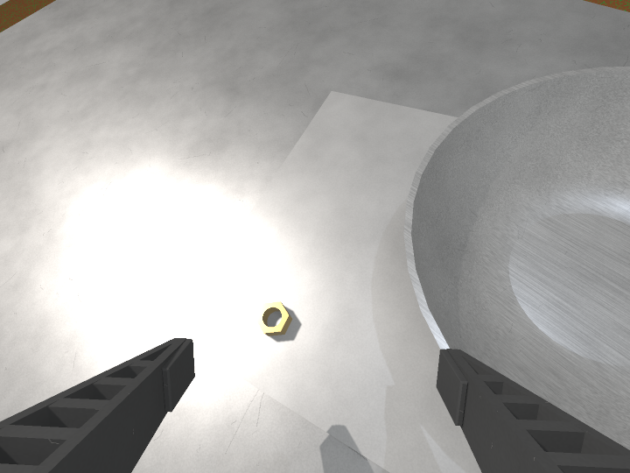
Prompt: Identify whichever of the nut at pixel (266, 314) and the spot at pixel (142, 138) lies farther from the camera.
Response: spot at pixel (142, 138)

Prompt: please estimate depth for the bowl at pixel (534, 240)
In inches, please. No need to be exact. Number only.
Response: 7

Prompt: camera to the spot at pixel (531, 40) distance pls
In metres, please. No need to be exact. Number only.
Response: 0.25

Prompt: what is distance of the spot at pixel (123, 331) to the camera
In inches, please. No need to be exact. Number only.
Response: 8

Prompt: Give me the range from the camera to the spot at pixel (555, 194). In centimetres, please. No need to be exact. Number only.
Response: 18

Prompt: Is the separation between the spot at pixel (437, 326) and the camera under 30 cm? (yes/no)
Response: yes

